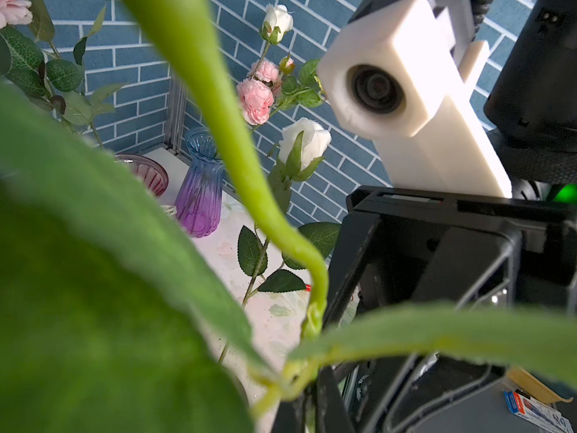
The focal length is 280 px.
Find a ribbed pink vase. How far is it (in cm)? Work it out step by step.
Location: (198, 202)
Edge pixels: (184, 181), (221, 184)
Apparent size = sqrt((221 - 184)^2 + (184 - 181)^2) = 37 px
Real size: about 7.5 cm
Depth = focal length * real size / apparent size = 280 * 7.5 / 37 = 56.8 cm
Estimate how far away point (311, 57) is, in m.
0.61
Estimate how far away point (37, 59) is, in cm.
30.0
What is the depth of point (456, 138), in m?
0.09
